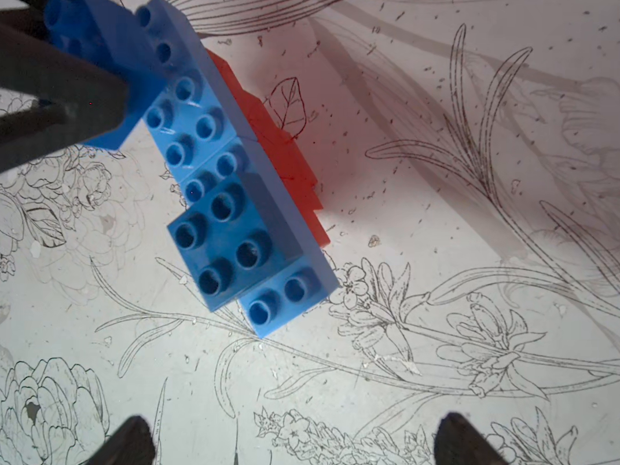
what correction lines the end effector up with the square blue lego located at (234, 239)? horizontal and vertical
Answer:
left 19 mm and up 27 mm
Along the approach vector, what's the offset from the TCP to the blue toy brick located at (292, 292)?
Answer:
44 mm
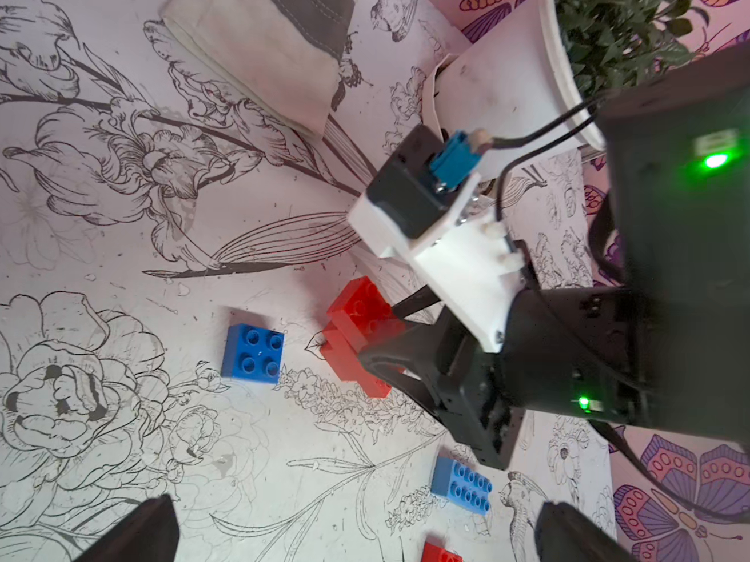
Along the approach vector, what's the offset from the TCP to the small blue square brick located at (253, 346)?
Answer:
143 mm
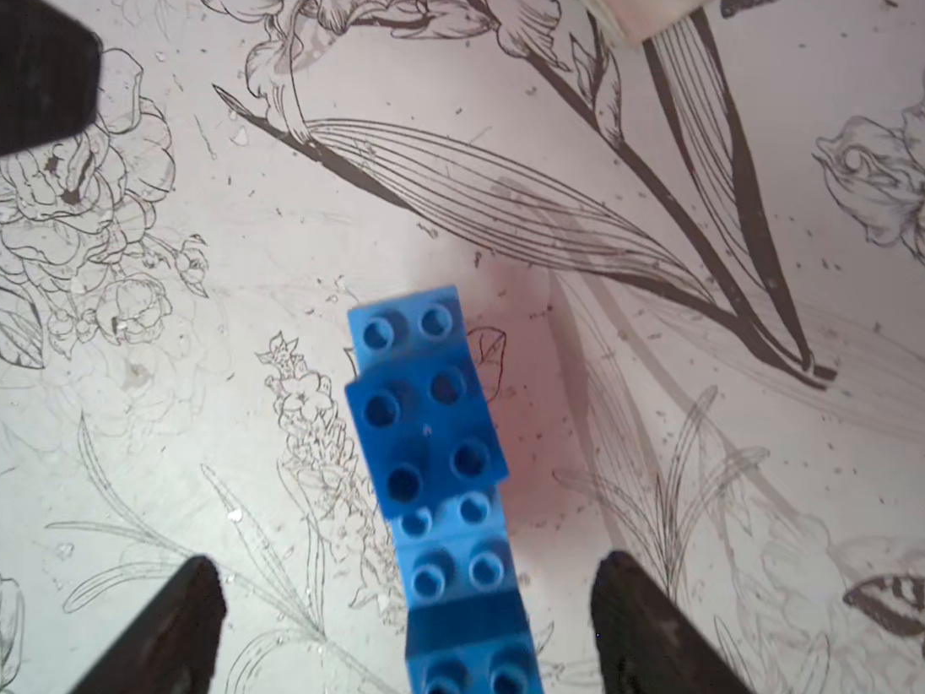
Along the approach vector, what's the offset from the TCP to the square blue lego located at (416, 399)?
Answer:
44 mm
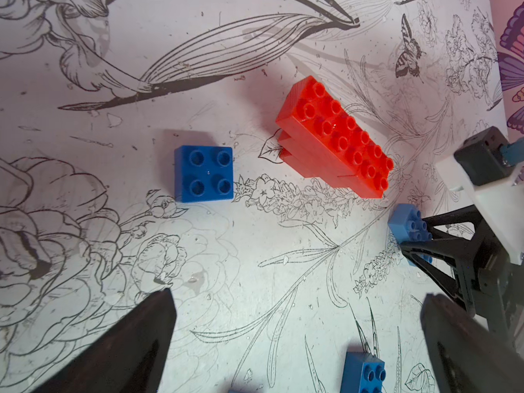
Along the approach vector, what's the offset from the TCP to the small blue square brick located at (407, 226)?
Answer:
160 mm
